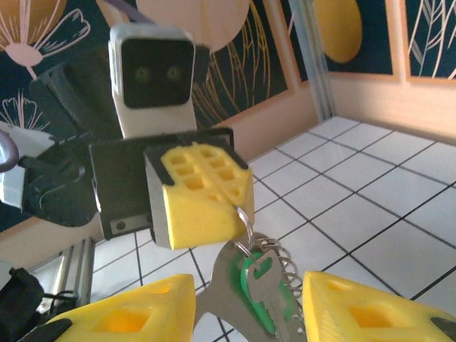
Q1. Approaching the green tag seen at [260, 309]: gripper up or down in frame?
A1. down

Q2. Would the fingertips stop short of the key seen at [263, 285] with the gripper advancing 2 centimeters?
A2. yes

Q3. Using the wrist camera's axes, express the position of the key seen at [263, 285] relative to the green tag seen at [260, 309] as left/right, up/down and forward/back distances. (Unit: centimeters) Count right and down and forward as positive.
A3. 0.1, -1.3, -0.3

